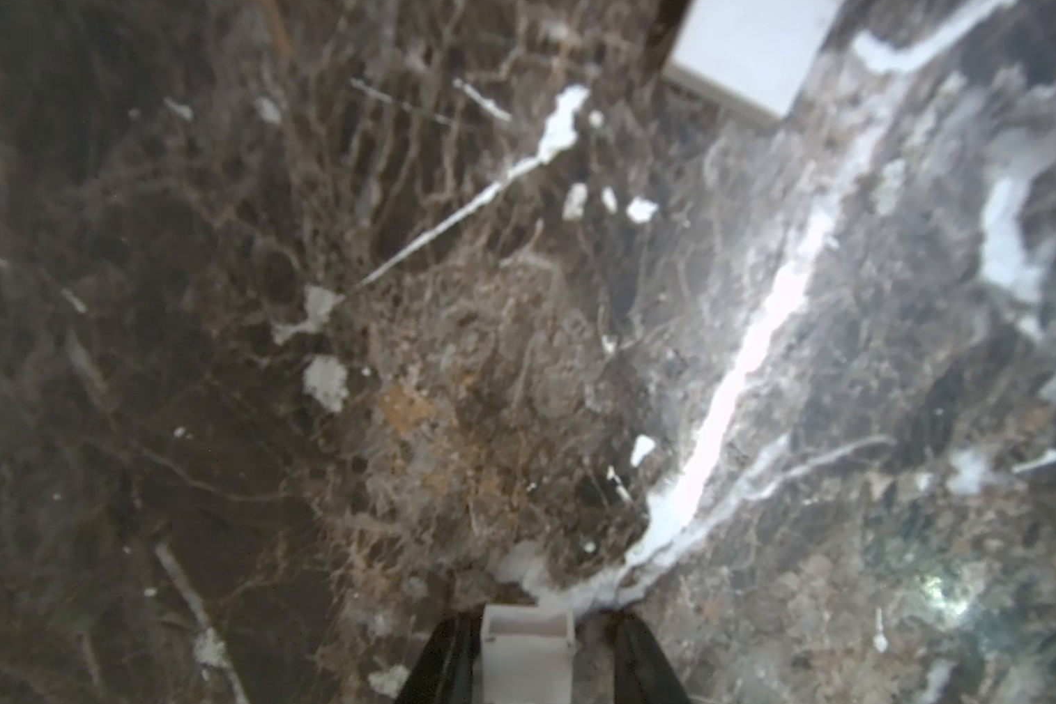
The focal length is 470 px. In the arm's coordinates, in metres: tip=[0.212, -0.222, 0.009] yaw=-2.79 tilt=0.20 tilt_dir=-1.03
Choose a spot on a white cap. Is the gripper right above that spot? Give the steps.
White cap: at (528, 658)
Spot straight below the gripper: (539, 645)
Offset right in the image ≈ -0.003 m
Offset up in the image ≈ -0.003 m
Image right, in the arm's axes = (cos(yaw), sin(yaw)) = (cos(-2.79), sin(-2.79)) = (-0.939, -0.344)
Image up, in the arm's axes = (-sin(yaw), cos(yaw)) = (0.344, -0.939)
Move = offset right × image right + offset up × image up = -0.003 × (-0.939, -0.344) + (-0.003) × (0.344, -0.939) = (0.002, 0.004) m
Goal = tip + move = (0.212, -0.222) + (0.002, 0.004) = (0.214, -0.218) m
Distance to move = √(0.002² + 0.004²) = 0.004 m
Lined up (within 0.02 m)? 0.004 < 0.02, so yes
